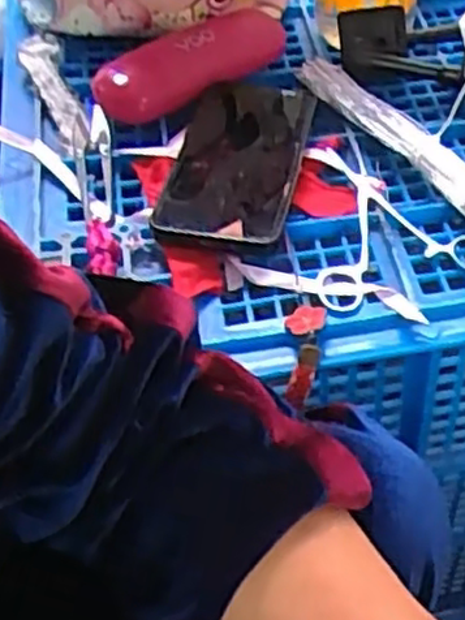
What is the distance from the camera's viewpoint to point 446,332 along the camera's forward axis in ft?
1.550

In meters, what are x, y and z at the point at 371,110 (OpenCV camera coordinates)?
(0.097, -0.137, 0.580)

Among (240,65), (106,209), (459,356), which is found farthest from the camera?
(240,65)

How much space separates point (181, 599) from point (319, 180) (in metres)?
0.317

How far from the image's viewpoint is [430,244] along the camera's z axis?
0.513m

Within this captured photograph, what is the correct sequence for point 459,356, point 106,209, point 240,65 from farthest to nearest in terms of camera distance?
point 240,65, point 106,209, point 459,356

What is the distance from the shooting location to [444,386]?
1.715 feet

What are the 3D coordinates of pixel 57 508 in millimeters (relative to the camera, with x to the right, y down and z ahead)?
(-70, 82, 354)

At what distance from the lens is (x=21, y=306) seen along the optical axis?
32.6cm

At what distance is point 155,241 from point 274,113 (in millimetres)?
303

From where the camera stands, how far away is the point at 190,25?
0.640 metres

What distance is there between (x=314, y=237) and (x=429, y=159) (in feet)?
0.308

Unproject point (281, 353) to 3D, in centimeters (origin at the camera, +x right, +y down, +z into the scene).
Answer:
(2.8, 2.4, 46.6)

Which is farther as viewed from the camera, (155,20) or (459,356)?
(155,20)

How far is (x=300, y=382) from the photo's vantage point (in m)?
0.463

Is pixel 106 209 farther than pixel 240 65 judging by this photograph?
No

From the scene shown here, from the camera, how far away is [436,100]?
0.630 meters

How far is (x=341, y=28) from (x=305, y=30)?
0.197 ft

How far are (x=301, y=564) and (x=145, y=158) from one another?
1.093 ft

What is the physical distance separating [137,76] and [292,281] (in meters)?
0.206

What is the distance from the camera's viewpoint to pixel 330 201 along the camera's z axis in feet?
1.846

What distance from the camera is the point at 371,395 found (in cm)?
51.3
